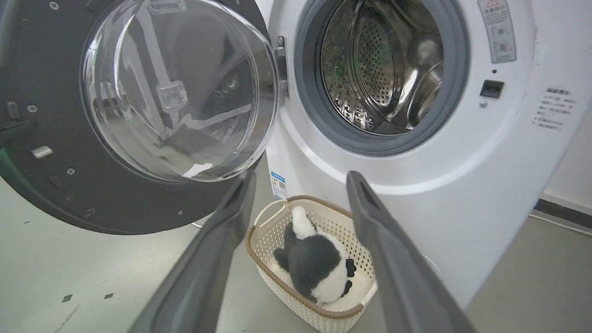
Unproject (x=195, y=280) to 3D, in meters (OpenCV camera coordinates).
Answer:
(-0.028, 0.033, 0.063)

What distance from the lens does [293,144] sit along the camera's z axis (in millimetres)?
615

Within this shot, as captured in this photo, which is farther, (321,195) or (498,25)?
(321,195)

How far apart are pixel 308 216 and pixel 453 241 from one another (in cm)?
34.5

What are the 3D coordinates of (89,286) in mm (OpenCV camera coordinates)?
(-572, 344, 605)

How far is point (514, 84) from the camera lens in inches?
10.79

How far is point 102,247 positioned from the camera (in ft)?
2.374

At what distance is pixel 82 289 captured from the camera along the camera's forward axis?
0.597m

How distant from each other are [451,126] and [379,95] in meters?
0.470

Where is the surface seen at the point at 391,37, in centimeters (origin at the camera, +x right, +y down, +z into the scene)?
(29.1, -37.9, 68.1)

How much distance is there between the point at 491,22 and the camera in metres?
0.266

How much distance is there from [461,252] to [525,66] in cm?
31.1

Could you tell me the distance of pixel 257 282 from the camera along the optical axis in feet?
1.924

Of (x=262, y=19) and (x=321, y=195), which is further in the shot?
(x=321, y=195)

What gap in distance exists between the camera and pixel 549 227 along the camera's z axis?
2.154 ft

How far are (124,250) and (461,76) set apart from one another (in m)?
0.954

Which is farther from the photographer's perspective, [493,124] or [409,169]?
[409,169]

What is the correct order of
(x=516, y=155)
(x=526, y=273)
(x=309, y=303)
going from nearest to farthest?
(x=516, y=155)
(x=309, y=303)
(x=526, y=273)

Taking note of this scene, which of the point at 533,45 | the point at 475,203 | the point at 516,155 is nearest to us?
the point at 533,45

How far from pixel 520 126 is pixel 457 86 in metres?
0.093

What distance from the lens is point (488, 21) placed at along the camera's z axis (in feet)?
0.876

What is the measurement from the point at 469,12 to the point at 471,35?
2.8 centimetres

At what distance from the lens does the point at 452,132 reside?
0.350 metres
